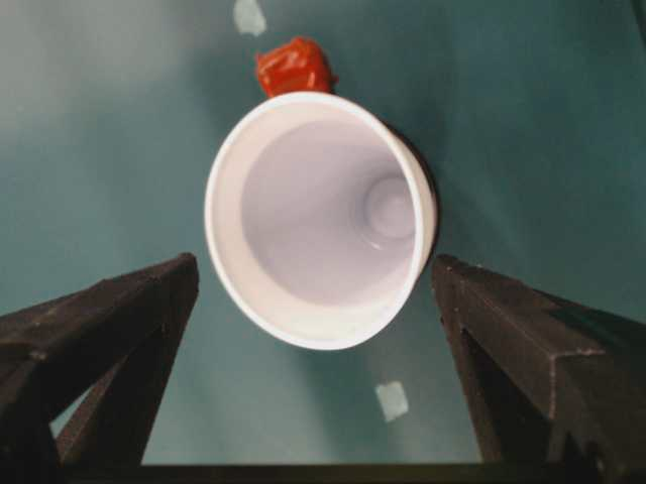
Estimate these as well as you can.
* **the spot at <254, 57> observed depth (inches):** 10.8
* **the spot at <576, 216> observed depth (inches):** 10.8
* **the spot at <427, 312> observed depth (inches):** 11.4
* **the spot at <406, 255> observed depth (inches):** 10.0
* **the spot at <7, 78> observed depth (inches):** 11.3
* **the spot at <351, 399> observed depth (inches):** 11.8
